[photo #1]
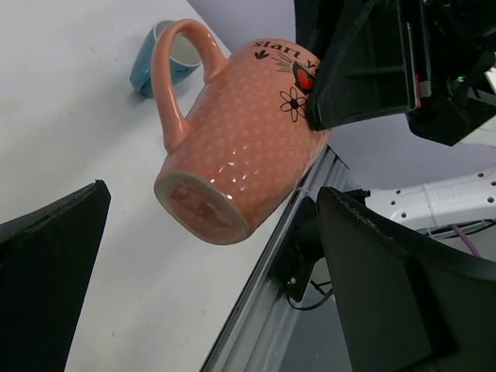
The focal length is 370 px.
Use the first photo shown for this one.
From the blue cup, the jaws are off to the right as seen in the photo.
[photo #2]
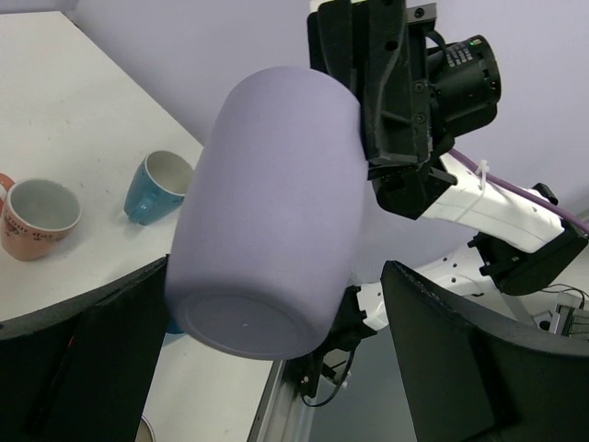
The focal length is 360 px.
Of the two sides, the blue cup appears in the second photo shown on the left.
